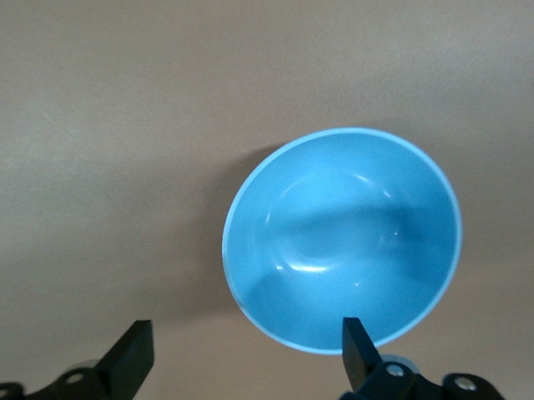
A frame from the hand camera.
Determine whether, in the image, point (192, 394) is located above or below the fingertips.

Point (192, 394) appears below the fingertips in the image.

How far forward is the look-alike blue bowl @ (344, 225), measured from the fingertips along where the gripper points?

About 6.6 cm along the axis.

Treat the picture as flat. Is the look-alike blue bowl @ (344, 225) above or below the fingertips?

In the picture, the look-alike blue bowl @ (344, 225) is above the fingertips.

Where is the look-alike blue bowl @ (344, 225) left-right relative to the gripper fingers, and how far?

About 6.2 cm to the right, I think.

